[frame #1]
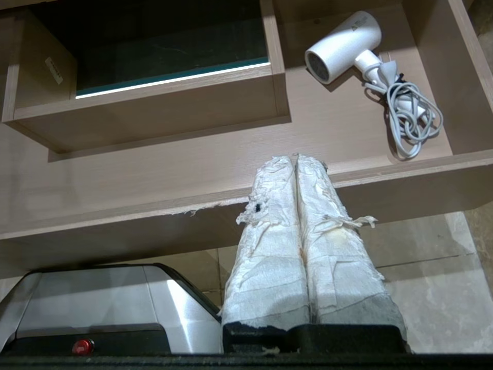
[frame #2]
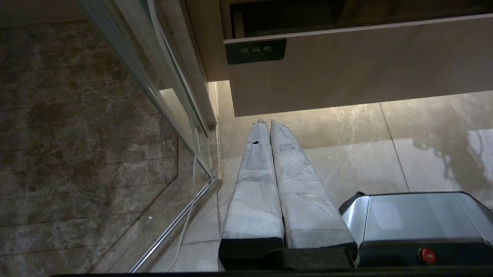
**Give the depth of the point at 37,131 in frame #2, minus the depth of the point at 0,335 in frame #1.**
20.2 centimeters

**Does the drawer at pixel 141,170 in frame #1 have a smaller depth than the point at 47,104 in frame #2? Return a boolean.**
True

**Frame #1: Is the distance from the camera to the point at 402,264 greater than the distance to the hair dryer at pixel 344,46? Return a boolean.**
True

